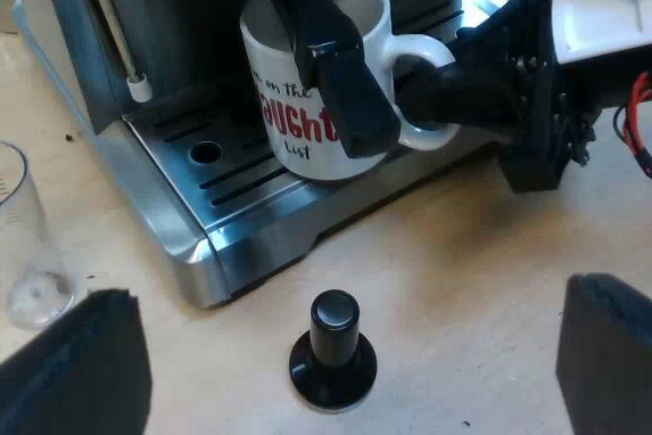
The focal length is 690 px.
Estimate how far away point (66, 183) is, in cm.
48.5
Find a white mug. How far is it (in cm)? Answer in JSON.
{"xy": [291, 116], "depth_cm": 37.2}
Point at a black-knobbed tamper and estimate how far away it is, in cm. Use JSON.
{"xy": [333, 350], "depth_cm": 35.4}
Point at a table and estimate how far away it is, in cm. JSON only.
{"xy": [473, 253], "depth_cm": 45.2}
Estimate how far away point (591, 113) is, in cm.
32.4
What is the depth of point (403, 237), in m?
0.459
